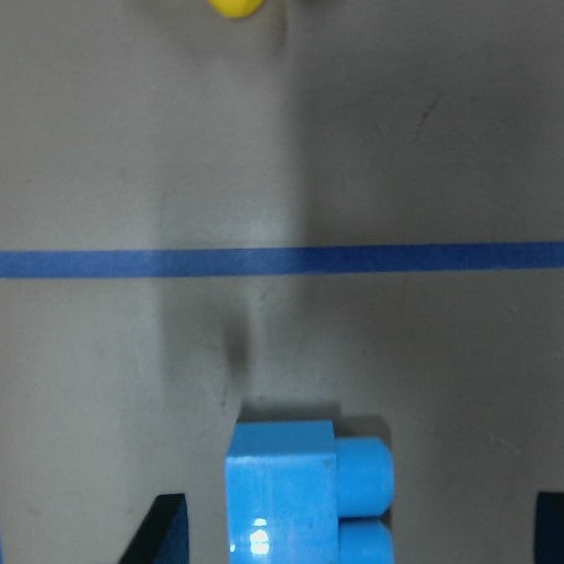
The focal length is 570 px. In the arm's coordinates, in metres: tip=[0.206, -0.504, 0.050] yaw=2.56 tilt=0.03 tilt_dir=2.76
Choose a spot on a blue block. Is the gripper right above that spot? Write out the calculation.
Blue block: pixel (297, 479)
Going straight down, the gripper lands at: (354, 449)
Gap right in the image ≈ -0.020 m
Gap up in the image ≈ -0.006 m
Image right, in the arm's axes = (cos(yaw), sin(yaw)) = (cos(2.56), sin(2.56)) = (-0.836, 0.549)
Image up, in the arm's axes = (-sin(yaw), cos(yaw)) = (-0.549, -0.836)
Move = gap right × image right + gap up × image up = -0.020 × (-0.836, 0.549) + (-0.006) × (-0.549, -0.836) = (0.020, -0.006) m
New position = tip + move = (0.206, -0.504) + (0.020, -0.006) = (0.226, -0.510) m
Length of the move = √(0.020² + (-0.006)²) = 0.021 m
Lined up (within 0.02 m)? 0.021 ≥ 0.02, so no
